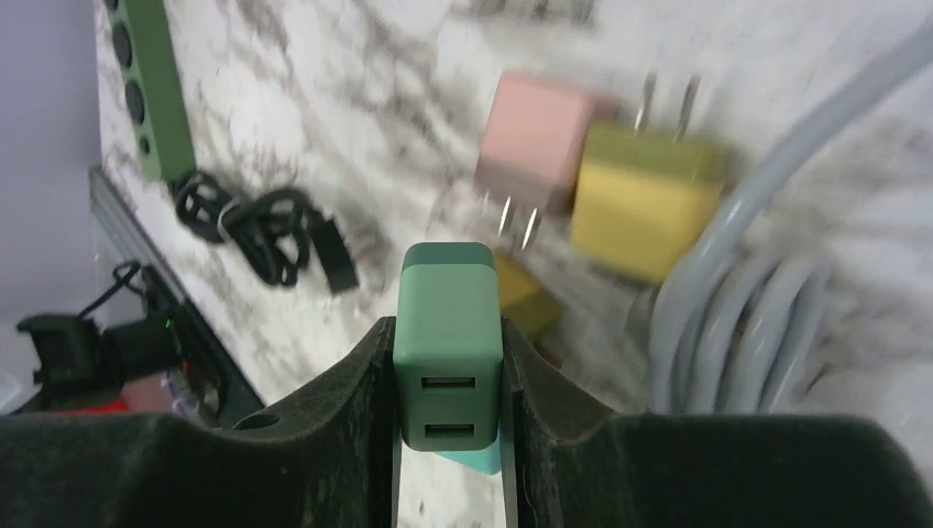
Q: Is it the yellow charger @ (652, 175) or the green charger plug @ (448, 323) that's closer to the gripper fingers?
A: green charger plug
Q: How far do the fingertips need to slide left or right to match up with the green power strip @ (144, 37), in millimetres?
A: 257 left
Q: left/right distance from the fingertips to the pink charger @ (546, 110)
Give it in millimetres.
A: 32 right
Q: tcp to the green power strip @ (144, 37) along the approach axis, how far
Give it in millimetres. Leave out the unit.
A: 306
